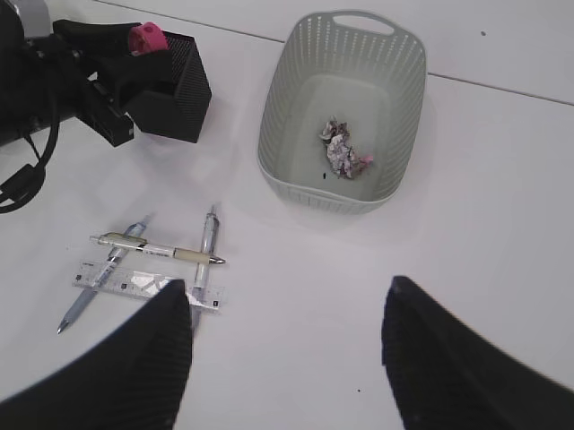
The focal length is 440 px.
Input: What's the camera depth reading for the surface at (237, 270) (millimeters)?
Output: 488 mm
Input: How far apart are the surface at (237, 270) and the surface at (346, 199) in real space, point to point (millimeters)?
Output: 156 mm
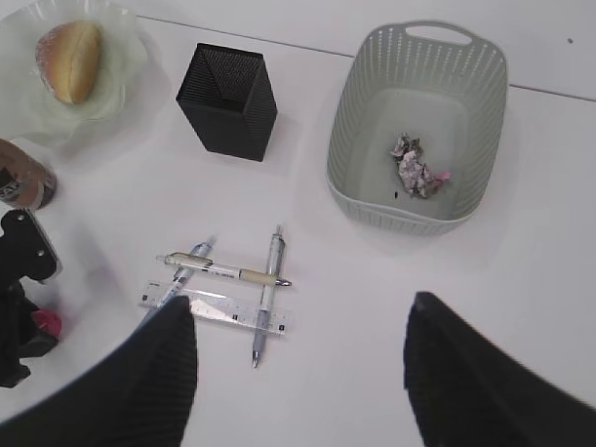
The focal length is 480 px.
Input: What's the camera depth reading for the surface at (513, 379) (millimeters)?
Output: 80 mm
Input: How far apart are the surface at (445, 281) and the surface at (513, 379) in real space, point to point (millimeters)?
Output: 436 mm
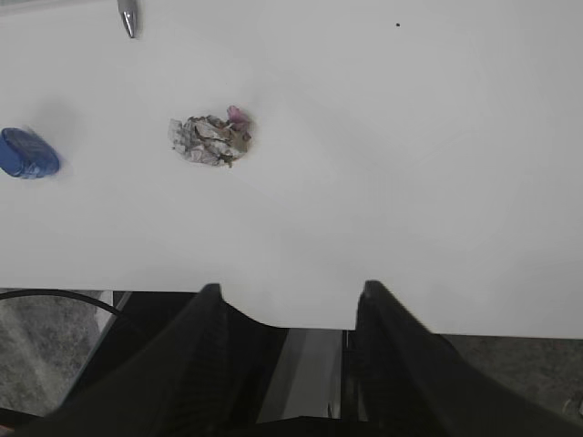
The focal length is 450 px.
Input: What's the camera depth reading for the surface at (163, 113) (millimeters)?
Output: 321 mm
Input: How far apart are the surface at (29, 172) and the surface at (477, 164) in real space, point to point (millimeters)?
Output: 303 mm
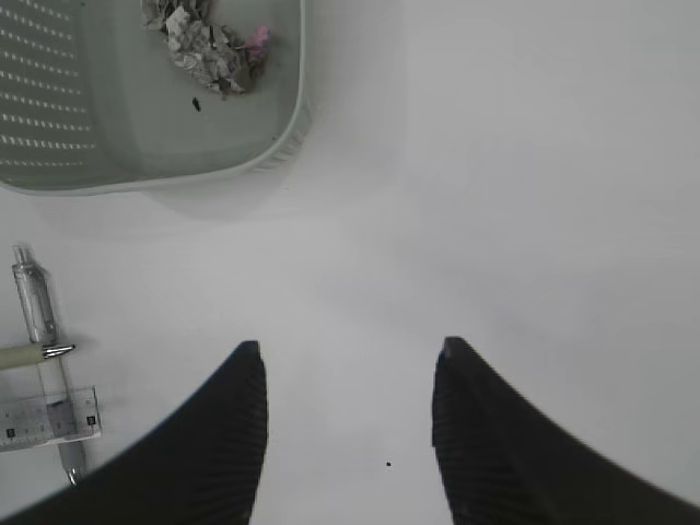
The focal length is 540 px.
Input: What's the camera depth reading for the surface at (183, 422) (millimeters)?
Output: 84 mm
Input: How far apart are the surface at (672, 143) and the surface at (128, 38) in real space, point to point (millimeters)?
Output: 312 mm
